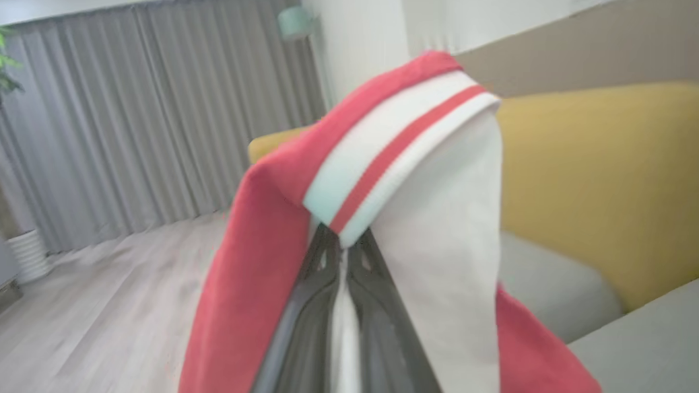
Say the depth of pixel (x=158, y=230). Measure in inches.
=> 124.9 inches
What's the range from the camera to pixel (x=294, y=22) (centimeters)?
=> 290.9 centimeters
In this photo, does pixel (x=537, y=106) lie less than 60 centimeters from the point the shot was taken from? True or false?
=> False
